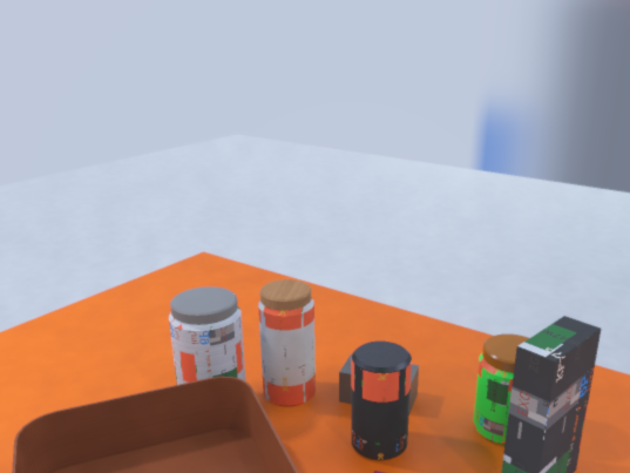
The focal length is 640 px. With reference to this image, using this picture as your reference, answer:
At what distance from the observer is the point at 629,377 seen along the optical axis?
2.807 feet

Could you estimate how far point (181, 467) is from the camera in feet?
2.302

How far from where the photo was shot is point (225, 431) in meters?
0.761

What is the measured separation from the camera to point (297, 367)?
31.02 inches

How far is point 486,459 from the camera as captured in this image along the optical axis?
0.703m

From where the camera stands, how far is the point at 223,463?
707 millimetres

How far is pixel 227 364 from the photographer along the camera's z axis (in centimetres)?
75.5

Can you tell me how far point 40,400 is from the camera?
33.03 inches
